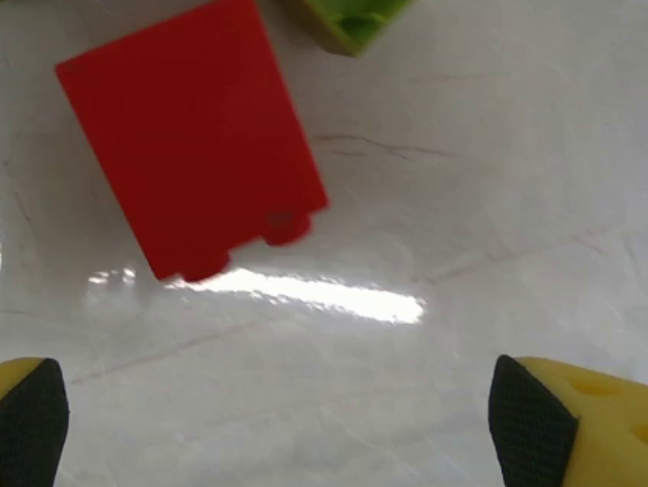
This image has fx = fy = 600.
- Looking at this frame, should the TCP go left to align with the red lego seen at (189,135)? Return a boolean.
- true
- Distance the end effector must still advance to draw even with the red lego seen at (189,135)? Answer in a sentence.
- Ignoring sideways offset, the red lego seen at (189,135) is ahead of the fingertips along the approach axis by 1.8 centimeters.
